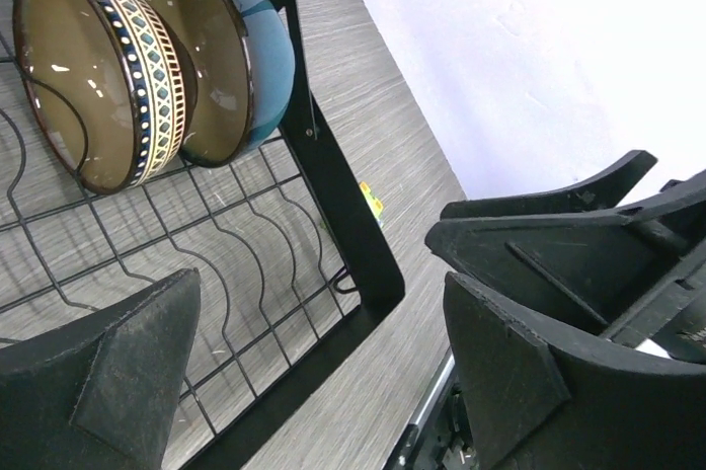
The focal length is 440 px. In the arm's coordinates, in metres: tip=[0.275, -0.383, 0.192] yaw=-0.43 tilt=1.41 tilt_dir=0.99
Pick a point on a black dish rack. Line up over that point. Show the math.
Black dish rack: pixel (22, 256)
Where the gripper would land: (129, 356)
Offset right in the image ≈ -0.069 m
Offset up in the image ≈ 0.044 m
Image right, in the arm's axes = (cos(yaw), sin(yaw)) = (cos(-0.43), sin(-0.43)) = (0.909, -0.417)
Image up, in the arm's axes = (-sin(yaw), cos(yaw)) = (0.417, 0.909)
Move = offset right * image right + offset up * image up = -0.069 * (0.909, -0.417) + 0.044 * (0.417, 0.909) = (-0.044, 0.069) m
New position = tip + move = (0.275, -0.383) + (-0.044, 0.069) = (0.231, -0.314) m
Distance to move = sqrt((-0.044)^2 + 0.069^2) = 0.082 m
Already lined up (within 0.02 m)? 0.082 >= 0.02, so no
